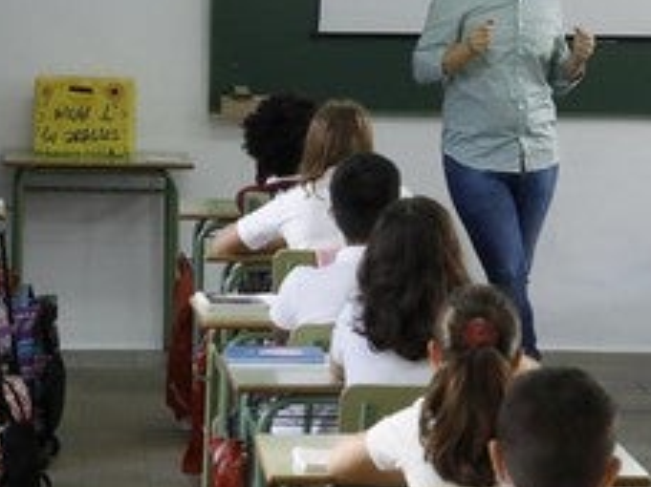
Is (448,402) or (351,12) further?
(351,12)

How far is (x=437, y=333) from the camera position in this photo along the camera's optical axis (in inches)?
207

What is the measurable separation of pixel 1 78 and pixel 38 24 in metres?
0.23

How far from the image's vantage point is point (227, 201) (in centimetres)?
953

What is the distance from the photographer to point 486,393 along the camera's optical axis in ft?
15.3

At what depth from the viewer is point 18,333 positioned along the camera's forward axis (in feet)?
24.7

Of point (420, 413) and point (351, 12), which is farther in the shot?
point (351, 12)

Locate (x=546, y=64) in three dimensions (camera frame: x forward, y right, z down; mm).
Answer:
(8816, 663, -538)

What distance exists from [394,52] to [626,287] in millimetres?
1199

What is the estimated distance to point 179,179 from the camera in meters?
10.4

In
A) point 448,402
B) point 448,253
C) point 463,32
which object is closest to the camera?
point 448,402

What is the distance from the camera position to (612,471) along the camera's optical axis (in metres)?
3.90

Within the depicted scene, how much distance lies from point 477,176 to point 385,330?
3.34 m

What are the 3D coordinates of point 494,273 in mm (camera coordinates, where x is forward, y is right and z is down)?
(8772, 506, 90)

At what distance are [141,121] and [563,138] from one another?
4.91 ft

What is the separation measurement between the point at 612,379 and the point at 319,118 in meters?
2.86

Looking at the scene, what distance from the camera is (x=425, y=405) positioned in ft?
15.6

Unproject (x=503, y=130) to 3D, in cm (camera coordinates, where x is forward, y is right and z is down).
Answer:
(878, 53, -34)

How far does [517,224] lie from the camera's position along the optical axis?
29.3ft

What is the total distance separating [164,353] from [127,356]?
13cm

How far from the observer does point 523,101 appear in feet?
28.8

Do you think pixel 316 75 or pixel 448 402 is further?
pixel 316 75

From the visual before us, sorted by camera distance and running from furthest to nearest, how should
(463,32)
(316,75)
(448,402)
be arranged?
(316,75)
(463,32)
(448,402)
